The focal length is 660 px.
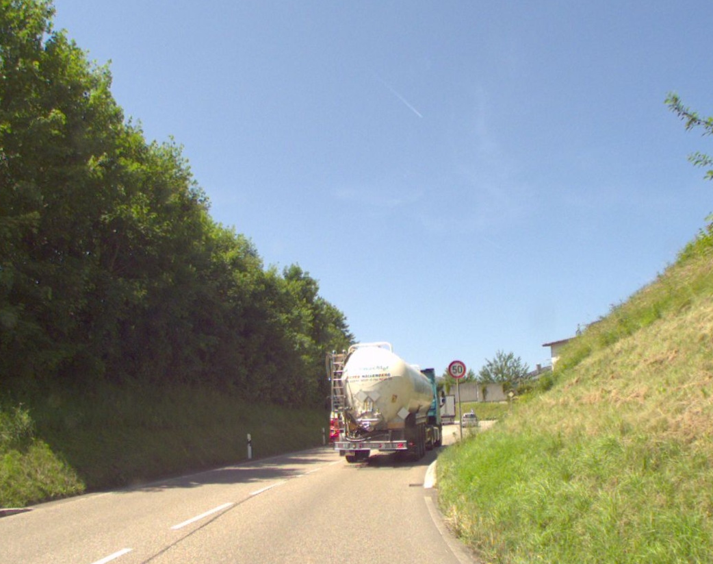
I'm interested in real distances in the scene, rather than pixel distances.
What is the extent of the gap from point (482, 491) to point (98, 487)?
33.8 ft

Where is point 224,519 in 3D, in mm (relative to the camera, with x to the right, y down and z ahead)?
(-2061, 3587, 9623)

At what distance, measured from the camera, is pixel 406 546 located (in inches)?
300

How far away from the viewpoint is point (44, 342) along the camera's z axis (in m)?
17.4

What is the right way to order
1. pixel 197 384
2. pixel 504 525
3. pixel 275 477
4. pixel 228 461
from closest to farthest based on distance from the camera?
1. pixel 504 525
2. pixel 275 477
3. pixel 228 461
4. pixel 197 384

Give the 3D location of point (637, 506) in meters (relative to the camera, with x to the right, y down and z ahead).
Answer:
(2.23, 1.79, 5.42)

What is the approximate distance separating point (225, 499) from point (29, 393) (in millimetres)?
8632

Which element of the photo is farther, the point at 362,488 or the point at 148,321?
the point at 148,321

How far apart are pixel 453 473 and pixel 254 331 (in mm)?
28162

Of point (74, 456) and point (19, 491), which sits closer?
point (19, 491)

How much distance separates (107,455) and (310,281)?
123 ft

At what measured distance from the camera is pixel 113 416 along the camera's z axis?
20039mm

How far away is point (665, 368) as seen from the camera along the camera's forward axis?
972cm

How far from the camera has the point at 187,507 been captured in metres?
11.2

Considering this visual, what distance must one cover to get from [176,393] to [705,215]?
25588mm

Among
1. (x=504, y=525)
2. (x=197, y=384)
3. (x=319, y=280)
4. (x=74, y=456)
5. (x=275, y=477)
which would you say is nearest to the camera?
(x=504, y=525)

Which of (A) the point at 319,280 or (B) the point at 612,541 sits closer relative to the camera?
(B) the point at 612,541

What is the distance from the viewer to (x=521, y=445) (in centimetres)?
1084

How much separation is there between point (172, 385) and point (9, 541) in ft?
72.3

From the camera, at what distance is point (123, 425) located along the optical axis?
803 inches

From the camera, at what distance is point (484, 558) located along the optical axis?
681cm

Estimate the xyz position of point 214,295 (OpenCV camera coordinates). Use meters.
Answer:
(-6.58, 0.62, 29.84)

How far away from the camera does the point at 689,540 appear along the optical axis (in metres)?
4.35
